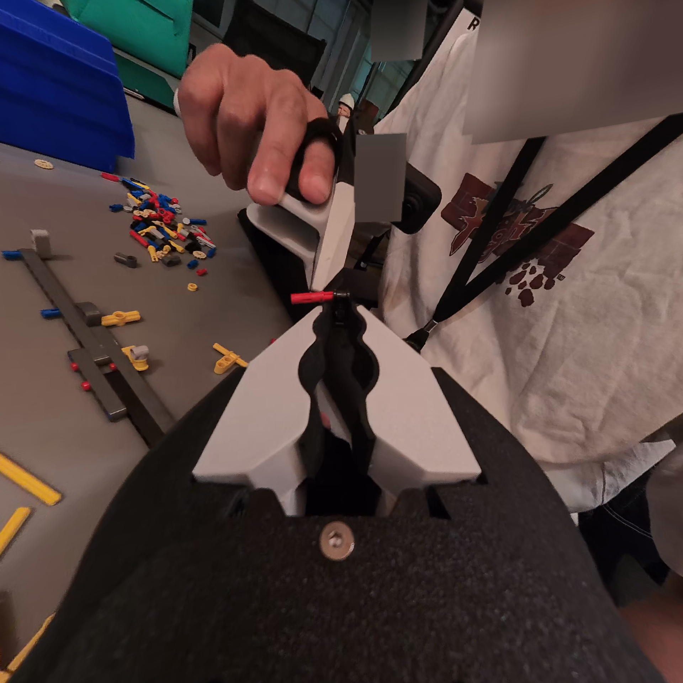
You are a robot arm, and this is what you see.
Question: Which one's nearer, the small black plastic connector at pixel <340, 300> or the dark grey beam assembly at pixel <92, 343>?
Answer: the small black plastic connector

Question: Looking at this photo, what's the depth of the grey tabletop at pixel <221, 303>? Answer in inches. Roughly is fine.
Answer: Roughly 11 in from the viewpoint.

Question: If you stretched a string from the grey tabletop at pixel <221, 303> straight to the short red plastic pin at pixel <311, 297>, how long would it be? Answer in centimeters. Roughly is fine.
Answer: Around 17 cm.

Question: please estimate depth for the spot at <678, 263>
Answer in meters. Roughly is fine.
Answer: 0.19 m from the camera.

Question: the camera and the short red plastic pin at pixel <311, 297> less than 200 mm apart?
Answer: yes

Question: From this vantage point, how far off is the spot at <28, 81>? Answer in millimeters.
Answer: Roughly 266 mm.

